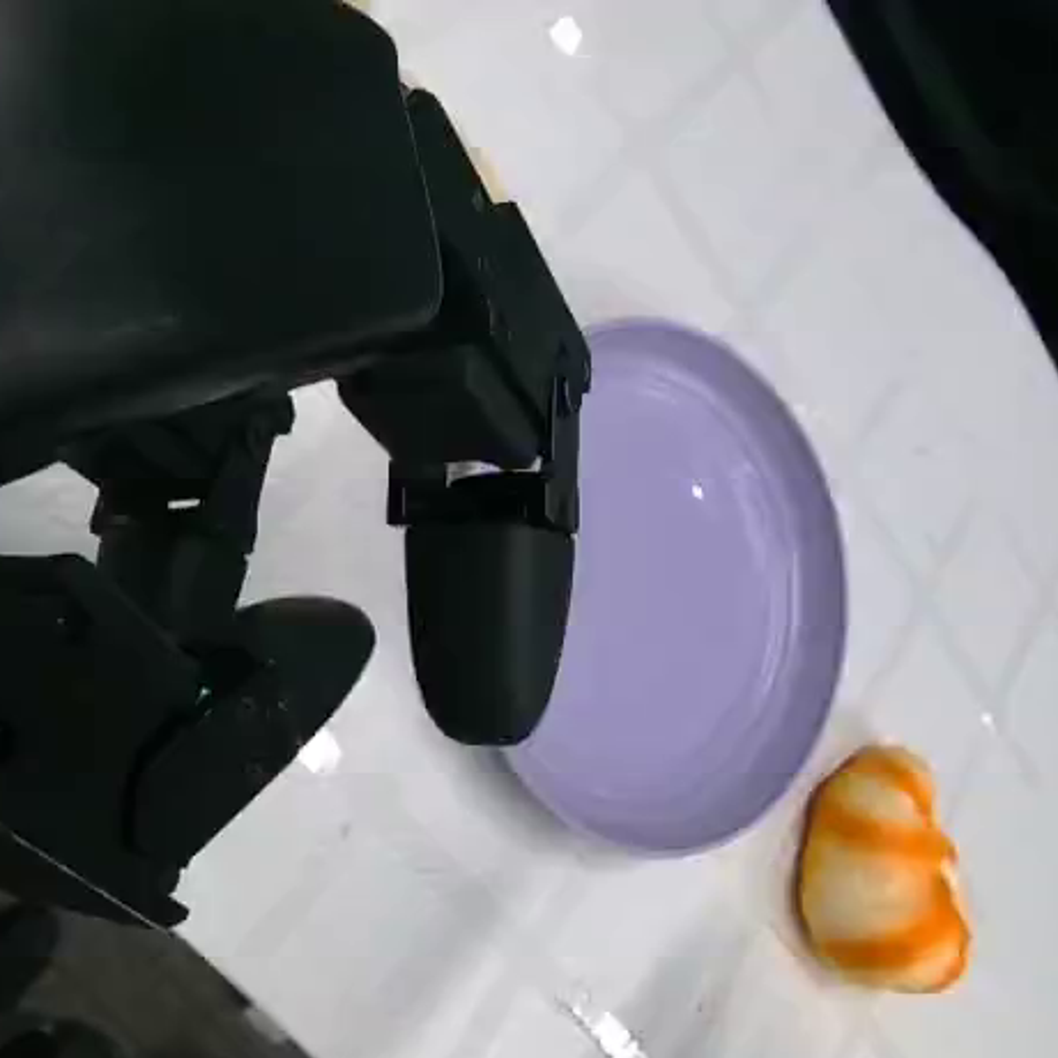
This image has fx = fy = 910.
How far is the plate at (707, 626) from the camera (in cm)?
35.0
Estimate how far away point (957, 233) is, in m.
0.501
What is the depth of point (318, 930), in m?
0.273
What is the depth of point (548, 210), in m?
0.345
